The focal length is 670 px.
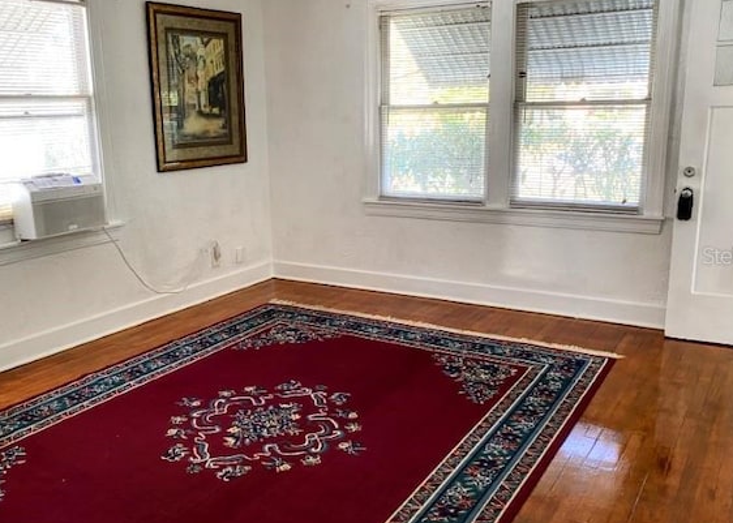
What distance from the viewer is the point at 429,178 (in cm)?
478

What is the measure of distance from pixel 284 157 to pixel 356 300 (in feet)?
4.38

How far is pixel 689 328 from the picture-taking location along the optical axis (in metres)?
3.89

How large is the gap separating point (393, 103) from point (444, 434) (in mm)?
2721

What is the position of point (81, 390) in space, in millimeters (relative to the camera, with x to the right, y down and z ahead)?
(-1401, 635, 3352)

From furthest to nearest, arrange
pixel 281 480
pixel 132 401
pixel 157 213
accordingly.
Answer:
pixel 157 213
pixel 132 401
pixel 281 480

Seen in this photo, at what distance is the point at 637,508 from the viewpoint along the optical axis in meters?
2.30

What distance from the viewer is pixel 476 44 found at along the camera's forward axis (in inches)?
174

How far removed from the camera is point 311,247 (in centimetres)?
536

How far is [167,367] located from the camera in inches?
143

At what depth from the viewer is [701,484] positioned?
2436 mm

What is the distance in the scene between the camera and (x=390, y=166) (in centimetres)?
493

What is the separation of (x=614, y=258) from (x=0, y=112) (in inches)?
142

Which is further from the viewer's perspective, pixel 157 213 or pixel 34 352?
pixel 157 213

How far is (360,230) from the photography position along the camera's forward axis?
5.11 m

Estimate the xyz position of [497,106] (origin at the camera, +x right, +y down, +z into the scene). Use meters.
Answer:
(0.86, -1.02, 4.37)

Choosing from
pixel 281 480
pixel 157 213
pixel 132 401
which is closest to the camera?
pixel 281 480

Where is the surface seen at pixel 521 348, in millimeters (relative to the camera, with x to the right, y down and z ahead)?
(882, 499, 3811)

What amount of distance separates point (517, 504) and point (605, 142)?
257cm

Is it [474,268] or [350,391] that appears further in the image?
[474,268]

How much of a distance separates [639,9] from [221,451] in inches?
131

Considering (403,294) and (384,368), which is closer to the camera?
(384,368)

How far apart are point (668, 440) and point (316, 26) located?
370cm
